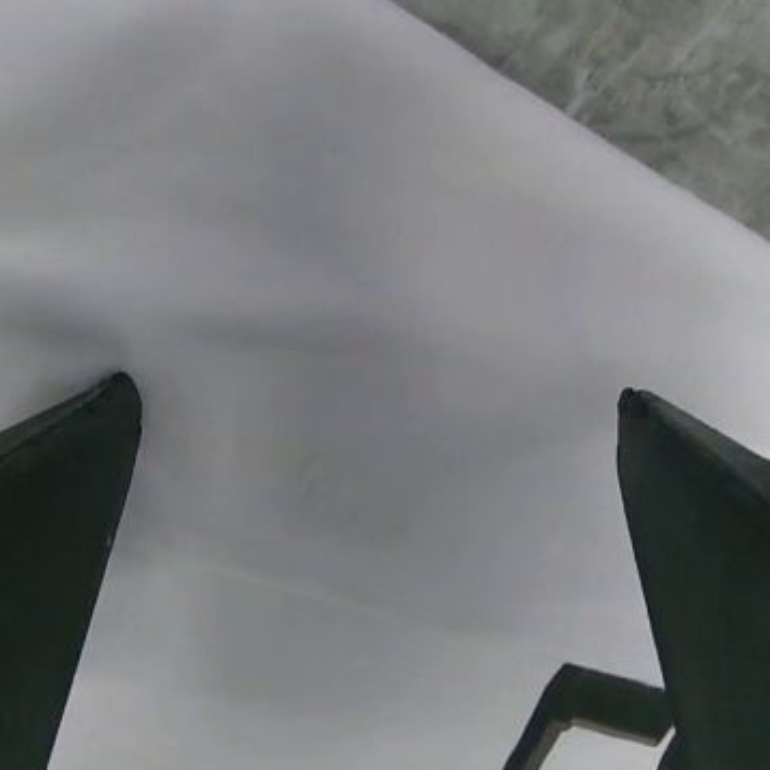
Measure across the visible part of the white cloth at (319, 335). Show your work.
Actual size ~ 15.6 cm
Endpoints: (59, 742), (489, 72)
Apparent size = sqrt((489 - 59)**2 + (742 - 72)**2) = 796 px
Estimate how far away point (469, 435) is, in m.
0.174
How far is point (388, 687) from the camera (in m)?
0.186
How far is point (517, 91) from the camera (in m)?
0.158
